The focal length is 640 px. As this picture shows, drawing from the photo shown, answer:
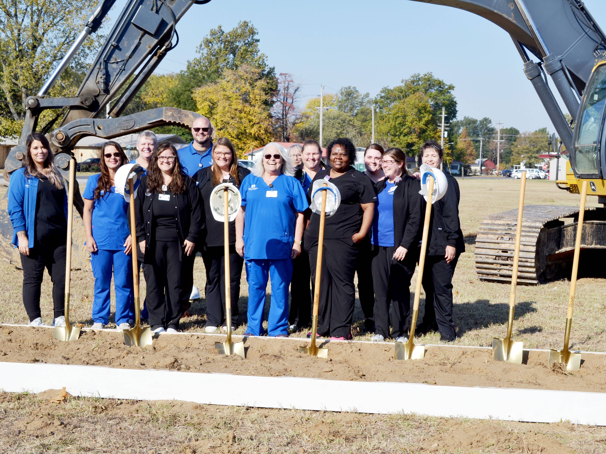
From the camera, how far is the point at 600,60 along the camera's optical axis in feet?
26.6

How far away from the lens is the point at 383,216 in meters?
5.97

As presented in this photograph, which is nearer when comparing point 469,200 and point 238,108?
point 469,200

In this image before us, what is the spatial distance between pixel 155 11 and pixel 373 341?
5.61 meters

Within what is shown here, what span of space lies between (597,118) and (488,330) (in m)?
3.40

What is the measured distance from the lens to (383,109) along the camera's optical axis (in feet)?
248

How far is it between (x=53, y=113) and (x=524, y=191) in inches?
956

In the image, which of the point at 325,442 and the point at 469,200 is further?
the point at 469,200

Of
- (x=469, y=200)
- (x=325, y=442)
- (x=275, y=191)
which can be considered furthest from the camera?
(x=469, y=200)

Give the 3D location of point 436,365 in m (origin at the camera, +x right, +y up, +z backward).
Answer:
(1.03, -1.07, -4.90)

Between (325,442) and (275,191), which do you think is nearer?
(325,442)

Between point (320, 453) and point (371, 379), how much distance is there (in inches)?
40.7

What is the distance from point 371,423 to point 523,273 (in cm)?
530

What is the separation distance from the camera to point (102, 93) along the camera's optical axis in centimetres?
893

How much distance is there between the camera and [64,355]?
4963mm

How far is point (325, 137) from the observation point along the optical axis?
5970 centimetres

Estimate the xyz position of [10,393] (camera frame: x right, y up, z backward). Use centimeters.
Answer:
(-203, -116, -441)

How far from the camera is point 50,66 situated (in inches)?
1102

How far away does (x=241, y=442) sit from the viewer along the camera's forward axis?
12.2 ft

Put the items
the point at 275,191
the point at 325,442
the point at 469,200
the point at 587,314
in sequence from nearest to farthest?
the point at 325,442 < the point at 275,191 < the point at 587,314 < the point at 469,200

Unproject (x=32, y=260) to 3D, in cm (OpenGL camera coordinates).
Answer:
(-249, -31, -585)

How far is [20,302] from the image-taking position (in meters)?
7.15

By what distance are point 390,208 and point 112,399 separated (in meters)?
2.99
